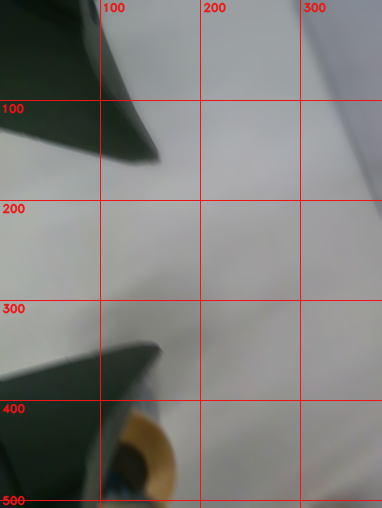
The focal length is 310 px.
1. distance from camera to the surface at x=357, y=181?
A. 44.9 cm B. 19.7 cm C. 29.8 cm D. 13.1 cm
A
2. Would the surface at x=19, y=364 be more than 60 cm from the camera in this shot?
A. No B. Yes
A
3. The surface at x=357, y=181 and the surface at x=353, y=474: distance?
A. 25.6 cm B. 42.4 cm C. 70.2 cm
B
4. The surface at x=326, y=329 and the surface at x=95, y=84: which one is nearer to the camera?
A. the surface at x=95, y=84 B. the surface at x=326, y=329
A
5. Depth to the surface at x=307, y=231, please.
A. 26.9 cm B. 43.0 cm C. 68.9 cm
B
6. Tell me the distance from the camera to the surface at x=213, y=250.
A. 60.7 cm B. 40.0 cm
B
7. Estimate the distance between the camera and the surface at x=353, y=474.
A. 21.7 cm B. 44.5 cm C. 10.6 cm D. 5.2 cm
B
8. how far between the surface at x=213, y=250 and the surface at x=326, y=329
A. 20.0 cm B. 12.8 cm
A
